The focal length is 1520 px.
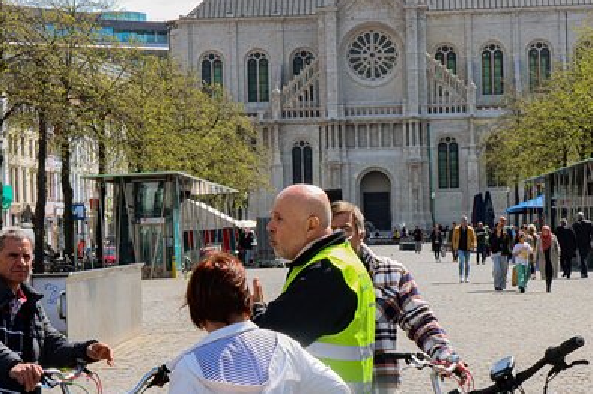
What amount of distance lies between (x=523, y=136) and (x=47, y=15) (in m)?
31.2

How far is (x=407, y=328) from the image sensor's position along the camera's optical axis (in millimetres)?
7238

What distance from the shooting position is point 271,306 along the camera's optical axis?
5456 mm

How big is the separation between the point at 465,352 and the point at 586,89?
35205mm

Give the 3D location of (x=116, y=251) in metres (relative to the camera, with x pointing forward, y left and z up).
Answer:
(50.14, 5.92, -1.81)

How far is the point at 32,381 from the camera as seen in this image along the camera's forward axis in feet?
20.6

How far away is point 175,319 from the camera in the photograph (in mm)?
27168

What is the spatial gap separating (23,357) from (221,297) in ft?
9.00

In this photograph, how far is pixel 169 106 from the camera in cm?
6069

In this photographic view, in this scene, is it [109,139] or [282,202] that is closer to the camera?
[282,202]

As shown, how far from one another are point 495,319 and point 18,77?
14810 mm

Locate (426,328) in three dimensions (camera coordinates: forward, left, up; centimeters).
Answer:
(717, -61, -62)

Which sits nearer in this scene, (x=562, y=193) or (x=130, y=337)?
(x=130, y=337)

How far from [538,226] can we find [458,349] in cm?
4394

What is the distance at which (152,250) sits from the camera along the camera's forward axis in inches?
1981

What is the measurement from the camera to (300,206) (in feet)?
18.5

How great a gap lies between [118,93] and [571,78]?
26150mm

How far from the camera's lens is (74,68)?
4087 centimetres

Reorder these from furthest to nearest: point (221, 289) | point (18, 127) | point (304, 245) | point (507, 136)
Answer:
point (507, 136) > point (18, 127) > point (304, 245) > point (221, 289)

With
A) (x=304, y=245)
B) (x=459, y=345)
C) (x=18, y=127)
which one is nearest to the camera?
(x=304, y=245)

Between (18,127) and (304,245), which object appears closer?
(304,245)

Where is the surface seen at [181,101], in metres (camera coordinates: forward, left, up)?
(66.67, 5.03, 4.18)

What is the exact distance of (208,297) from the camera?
14.7ft
